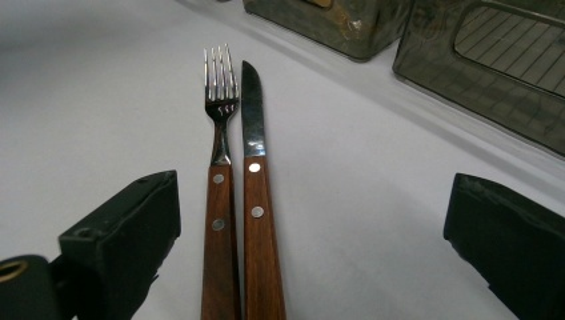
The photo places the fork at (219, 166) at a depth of sixteen centimetres.
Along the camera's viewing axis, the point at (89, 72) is twenty-four centimetres out.
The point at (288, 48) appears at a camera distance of twenty-four centimetres.
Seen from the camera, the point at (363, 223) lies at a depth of fourteen centimetres.
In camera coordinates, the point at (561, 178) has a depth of fifteen centimetres.
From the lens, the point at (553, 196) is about fifteen centimetres away.
